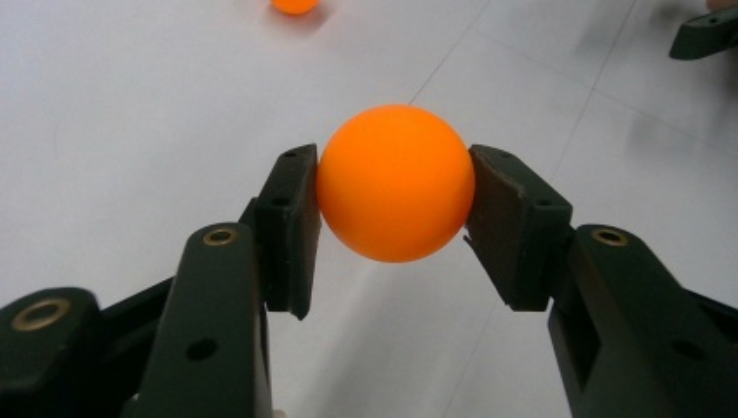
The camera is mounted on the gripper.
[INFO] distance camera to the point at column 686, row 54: 203 millimeters
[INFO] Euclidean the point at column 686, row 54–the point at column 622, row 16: 109 millimeters
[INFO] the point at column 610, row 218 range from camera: 205 millimeters
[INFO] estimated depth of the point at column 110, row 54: 222 millimeters
